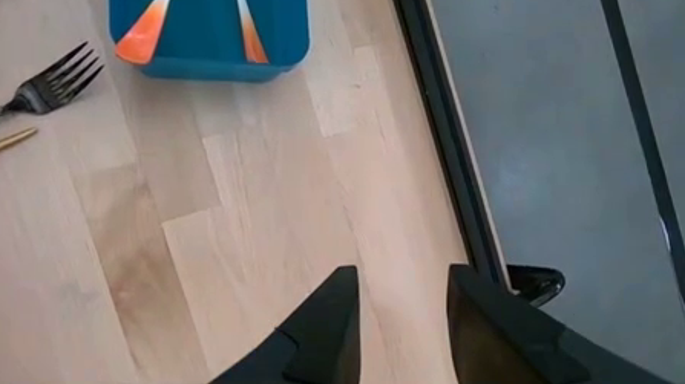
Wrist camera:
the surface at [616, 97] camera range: 1603 mm.
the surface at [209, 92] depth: 392 mm.
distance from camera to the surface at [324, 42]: 424 mm.
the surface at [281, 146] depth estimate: 406 mm.
